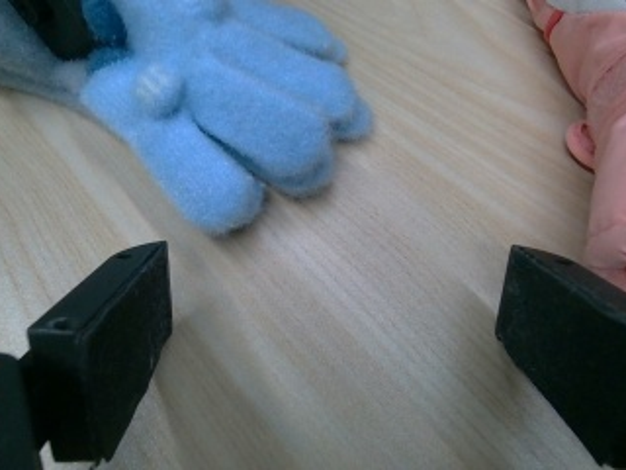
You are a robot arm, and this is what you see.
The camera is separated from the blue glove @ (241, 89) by 11.0 centimeters.
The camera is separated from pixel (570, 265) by 7.8 centimeters.
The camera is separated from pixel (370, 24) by 16.0 centimeters.
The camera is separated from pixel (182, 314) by 10.3 centimeters.
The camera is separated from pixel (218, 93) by 10.9 centimeters.
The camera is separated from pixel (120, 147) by 12.8 centimeters.
